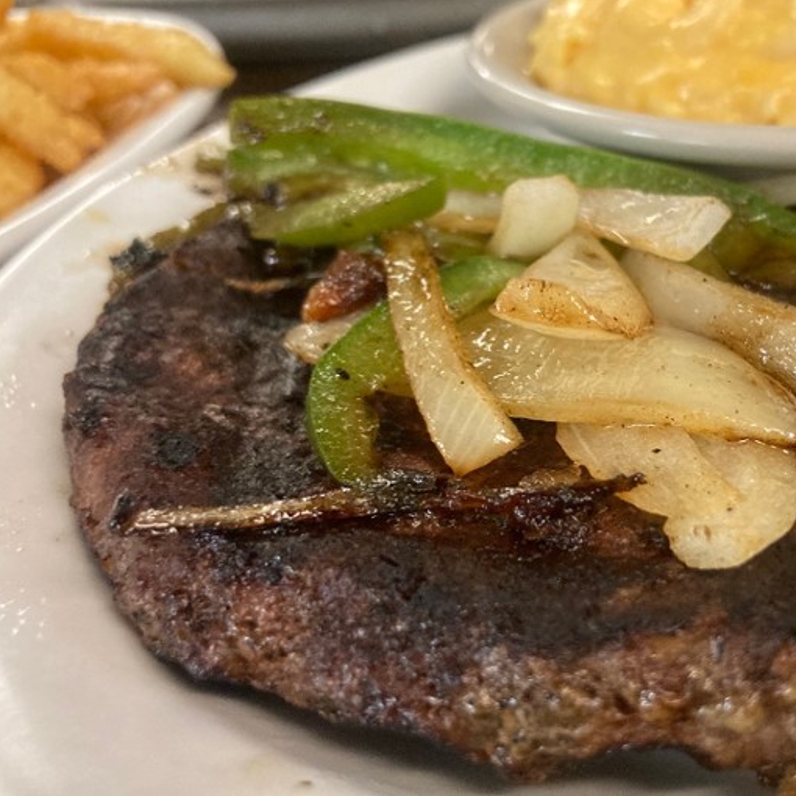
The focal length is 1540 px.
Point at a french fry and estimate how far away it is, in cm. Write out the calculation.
Location: (130, 46)
Edge pixels: (28, 22), (234, 72)
Size in pixels = √((234 − 28)² + (72 − 22)²) = 212 px
Physical size ≈ 4.7 cm
Depth = focal length × physical size / size in pixels = 1540 × 4.7 / 212 = 34.1 cm
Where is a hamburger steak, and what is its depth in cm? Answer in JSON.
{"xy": [525, 550], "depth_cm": 17.8}
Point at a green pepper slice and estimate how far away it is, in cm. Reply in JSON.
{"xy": [515, 158], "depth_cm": 24.1}
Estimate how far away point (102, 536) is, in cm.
18.5
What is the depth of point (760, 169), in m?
0.257
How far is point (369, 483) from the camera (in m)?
0.182
